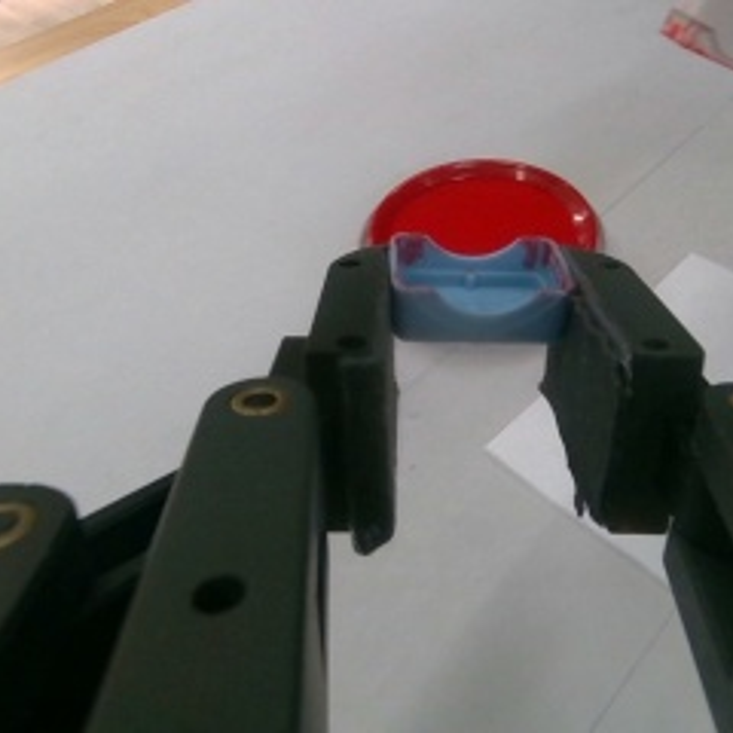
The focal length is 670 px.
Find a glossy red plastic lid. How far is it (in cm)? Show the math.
Position in the image: (477, 206)
Opposite edges: (377, 207), (590, 207)
Size in the image = 590 − 377 = 213 px
Real size ≈ 7.2 cm
Depth = focal length × real size ÷ size in the image = 670 × 7.2 ÷ 213 = 22.6 cm
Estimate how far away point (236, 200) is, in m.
0.262
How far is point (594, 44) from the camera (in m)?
0.322
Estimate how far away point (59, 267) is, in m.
0.244
